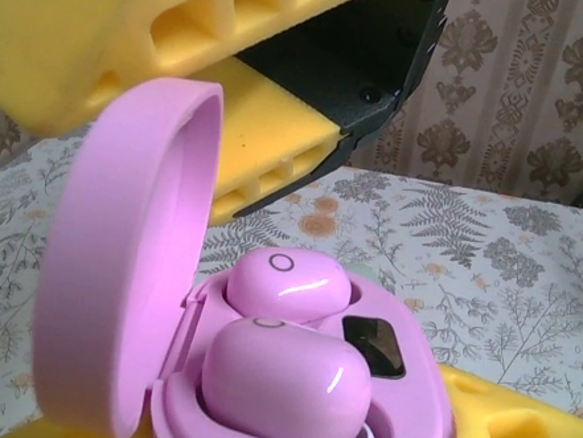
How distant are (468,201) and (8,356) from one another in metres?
0.495

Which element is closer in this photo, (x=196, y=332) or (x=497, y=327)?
(x=196, y=332)

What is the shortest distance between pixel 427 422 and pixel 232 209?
8.3 cm

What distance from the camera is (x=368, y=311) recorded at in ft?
0.283

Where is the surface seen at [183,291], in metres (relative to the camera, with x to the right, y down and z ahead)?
(-0.018, 0.012, 0.087)

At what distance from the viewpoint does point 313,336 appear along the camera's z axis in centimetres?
6.3

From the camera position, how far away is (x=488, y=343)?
43.7 cm

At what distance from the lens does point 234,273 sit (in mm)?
85

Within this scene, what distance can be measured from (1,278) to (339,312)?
0.479 metres

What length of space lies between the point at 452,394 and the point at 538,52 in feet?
2.004

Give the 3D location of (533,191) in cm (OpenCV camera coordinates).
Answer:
(32.0, -3.7, 67.9)

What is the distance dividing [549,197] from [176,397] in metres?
0.712

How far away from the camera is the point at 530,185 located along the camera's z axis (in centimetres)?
67.5

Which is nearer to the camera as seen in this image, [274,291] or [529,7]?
[274,291]

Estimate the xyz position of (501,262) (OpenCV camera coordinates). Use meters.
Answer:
(0.213, 0.044, 0.523)

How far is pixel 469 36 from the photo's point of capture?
1.946 feet

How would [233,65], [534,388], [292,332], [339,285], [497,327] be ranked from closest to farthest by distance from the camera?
1. [292,332]
2. [339,285]
3. [233,65]
4. [534,388]
5. [497,327]

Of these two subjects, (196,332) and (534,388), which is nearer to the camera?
(196,332)

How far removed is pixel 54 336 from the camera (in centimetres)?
4.8

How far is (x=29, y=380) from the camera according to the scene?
0.389 meters

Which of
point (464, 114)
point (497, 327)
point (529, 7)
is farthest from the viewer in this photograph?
point (464, 114)

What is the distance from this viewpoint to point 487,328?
1.480 ft

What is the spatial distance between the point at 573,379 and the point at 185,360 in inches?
16.96
